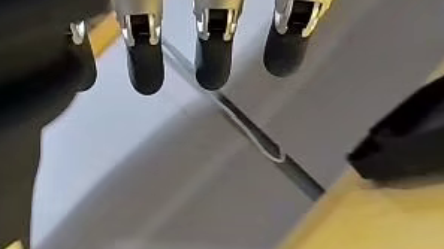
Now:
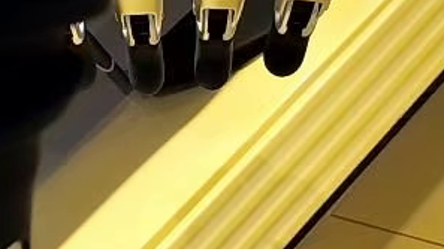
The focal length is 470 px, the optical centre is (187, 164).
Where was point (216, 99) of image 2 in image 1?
out of view
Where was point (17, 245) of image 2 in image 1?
on the gripper
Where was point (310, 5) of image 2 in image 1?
on the gripper
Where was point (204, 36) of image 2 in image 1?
on the gripper
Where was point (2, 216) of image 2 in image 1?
on the gripper
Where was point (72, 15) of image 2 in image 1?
on the gripper
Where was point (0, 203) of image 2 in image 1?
on the gripper
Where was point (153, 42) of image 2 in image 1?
on the gripper
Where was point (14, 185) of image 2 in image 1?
on the gripper
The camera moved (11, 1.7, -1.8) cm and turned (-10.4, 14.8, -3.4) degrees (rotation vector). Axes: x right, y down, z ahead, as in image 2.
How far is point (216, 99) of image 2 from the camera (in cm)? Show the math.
Same point in image 1: out of view, so can't triangulate
Depth by eye ~ 32.3 cm
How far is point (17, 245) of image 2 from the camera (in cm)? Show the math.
Same point in image 1: it moves with the camera, so can't triangulate
Depth by eye ~ 6.9 cm
